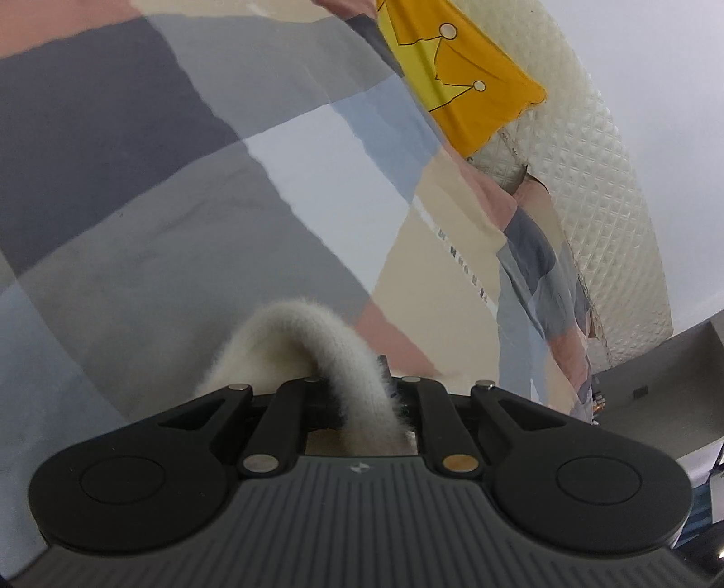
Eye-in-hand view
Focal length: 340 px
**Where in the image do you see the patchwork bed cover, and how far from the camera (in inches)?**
(190, 235), 6.8 inches

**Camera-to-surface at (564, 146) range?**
about 33.0 inches

